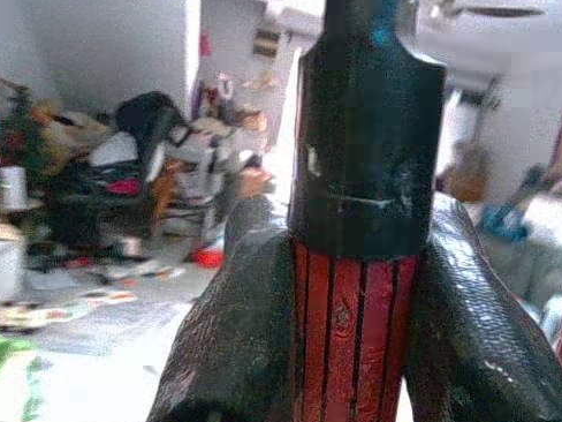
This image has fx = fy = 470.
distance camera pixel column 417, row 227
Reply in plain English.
In camera coordinates, pixel column 417, row 227 has a depth of 70 millimeters.
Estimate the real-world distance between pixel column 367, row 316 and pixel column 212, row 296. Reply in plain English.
The vector from pixel column 367, row 316 to pixel column 212, row 296 has a length of 24 millimeters.
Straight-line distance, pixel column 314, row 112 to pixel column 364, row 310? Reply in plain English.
A string stretched from pixel column 314, row 112 to pixel column 364, row 310 would measure 32 millimeters.
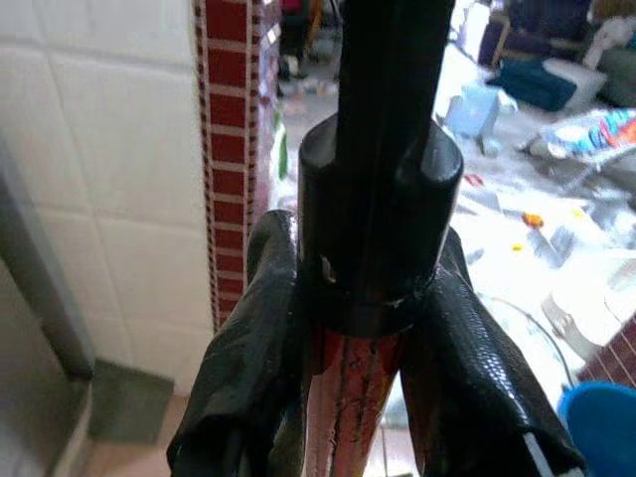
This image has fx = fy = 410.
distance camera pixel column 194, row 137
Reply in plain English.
In camera coordinates, pixel column 194, row 137 has a depth of 533 millimeters.
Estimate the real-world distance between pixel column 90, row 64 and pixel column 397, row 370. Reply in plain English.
The vector from pixel column 90, row 64 to pixel column 397, row 370 has a length of 555 millimeters.
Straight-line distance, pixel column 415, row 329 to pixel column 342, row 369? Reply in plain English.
A string stretched from pixel column 415, row 329 to pixel column 342, row 369 would measure 19 millimeters.
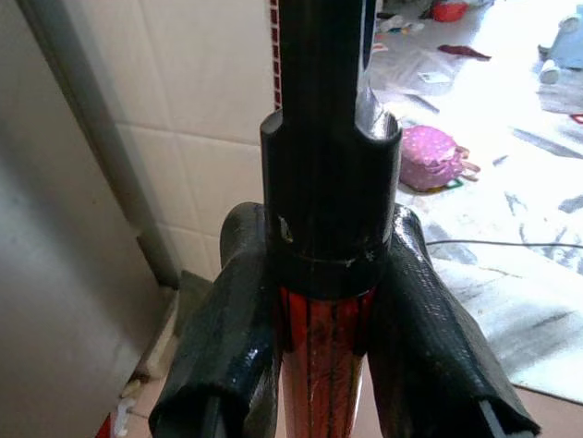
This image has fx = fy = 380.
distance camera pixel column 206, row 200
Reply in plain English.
In camera coordinates, pixel column 206, row 200 has a depth of 727 millimeters.
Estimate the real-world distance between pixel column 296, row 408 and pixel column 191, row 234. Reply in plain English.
The vector from pixel column 296, row 408 to pixel column 191, row 234 has a length of 759 millimeters.
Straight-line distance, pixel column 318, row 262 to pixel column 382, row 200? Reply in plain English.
A string stretched from pixel column 318, row 262 to pixel column 382, row 200 would measure 15 millimeters.
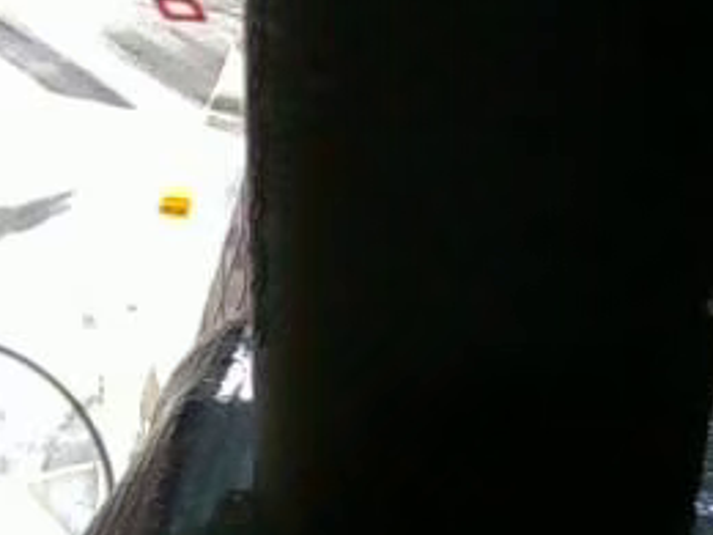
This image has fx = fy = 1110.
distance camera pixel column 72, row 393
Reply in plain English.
In camera coordinates, pixel column 72, row 393 has a depth of 1120 millimeters.
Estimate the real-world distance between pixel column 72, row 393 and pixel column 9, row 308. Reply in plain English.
The vector from pixel column 72, row 393 to pixel column 9, row 308 has a length of 133 millimeters.
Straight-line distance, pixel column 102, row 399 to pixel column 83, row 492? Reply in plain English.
A string stretched from pixel column 102, row 399 to pixel column 83, row 492 would measure 121 millimeters.
